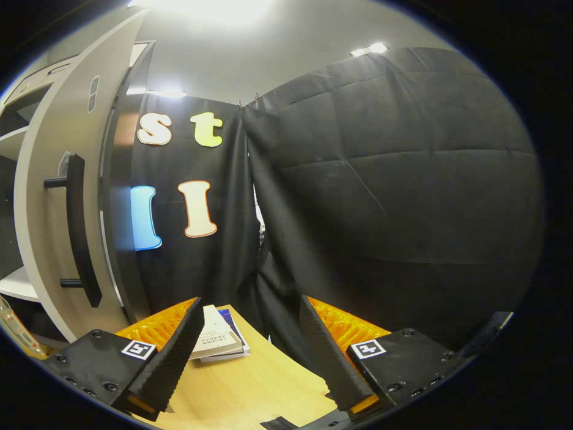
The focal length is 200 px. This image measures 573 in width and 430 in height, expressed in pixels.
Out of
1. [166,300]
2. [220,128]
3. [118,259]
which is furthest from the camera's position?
[220,128]

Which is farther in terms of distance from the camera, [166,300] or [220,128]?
[220,128]

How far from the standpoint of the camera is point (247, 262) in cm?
104.4

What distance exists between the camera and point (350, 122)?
59.3cm

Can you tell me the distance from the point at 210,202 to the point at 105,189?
28.09 inches

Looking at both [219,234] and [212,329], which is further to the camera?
[219,234]

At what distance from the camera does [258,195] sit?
103.2cm

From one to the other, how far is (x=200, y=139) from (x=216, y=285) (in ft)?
3.00

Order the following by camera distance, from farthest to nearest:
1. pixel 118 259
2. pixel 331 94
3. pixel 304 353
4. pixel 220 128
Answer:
pixel 220 128
pixel 304 353
pixel 331 94
pixel 118 259

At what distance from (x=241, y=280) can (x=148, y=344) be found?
104.2 cm

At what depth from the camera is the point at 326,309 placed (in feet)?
0.40

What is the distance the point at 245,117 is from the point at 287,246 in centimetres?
91.5

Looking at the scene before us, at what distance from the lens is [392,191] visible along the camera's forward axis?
52.5 cm

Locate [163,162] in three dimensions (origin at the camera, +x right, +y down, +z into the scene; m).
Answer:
(-0.571, -0.292, 0.758)

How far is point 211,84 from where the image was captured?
1028mm

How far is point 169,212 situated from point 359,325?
0.90 m

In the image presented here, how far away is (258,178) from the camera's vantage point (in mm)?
1013

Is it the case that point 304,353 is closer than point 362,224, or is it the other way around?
point 362,224

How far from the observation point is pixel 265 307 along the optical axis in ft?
3.34

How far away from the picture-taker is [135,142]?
62.9 cm

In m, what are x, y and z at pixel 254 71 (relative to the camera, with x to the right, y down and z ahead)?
(-0.177, -1.269, 1.117)

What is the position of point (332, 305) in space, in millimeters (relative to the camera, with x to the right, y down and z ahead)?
(206, 415, 709)

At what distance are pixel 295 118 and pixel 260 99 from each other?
0.38 metres
